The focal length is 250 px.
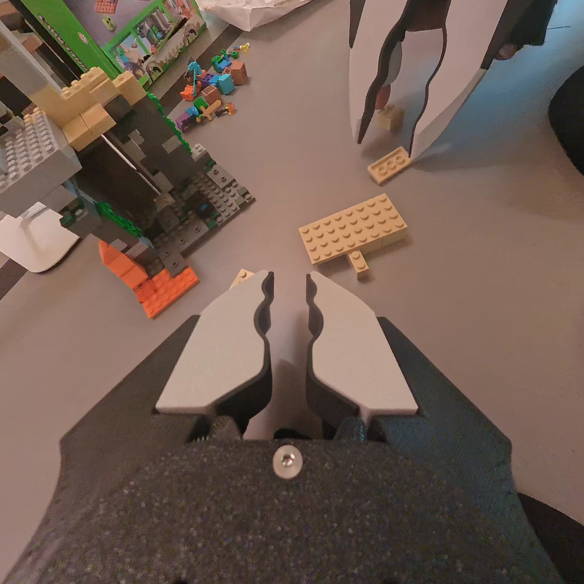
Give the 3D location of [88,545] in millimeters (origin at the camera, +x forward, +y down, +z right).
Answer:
(39, 40, -32)

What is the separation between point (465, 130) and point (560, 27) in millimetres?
135

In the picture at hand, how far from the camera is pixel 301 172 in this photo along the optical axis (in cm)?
21.9

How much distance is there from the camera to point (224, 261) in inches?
7.92

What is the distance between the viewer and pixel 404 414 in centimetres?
6.3

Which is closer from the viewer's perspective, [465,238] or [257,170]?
[465,238]

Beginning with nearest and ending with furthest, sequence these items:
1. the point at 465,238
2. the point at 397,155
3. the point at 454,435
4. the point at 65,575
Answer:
the point at 65,575
the point at 454,435
the point at 465,238
the point at 397,155

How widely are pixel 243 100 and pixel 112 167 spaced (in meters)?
0.175

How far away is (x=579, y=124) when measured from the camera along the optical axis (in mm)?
153

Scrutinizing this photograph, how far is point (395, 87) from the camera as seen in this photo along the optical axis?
0.758 feet

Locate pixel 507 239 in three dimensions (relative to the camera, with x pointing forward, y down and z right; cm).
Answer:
(14.9, -3.2, 13.0)

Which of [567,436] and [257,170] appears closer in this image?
[567,436]

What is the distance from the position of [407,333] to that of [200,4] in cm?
63.2

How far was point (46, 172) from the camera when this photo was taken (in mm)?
140

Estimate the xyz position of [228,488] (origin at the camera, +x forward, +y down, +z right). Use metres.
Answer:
(0.045, 0.036, -0.012)

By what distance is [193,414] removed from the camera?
6.2 centimetres

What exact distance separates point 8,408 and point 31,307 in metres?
0.094

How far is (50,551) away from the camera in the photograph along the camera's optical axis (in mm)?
41

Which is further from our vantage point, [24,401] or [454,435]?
[24,401]

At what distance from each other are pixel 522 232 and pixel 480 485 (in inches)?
6.26

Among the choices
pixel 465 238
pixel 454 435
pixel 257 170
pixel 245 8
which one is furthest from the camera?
pixel 245 8

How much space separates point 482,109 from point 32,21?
1.889 ft

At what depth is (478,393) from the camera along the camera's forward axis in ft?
0.402
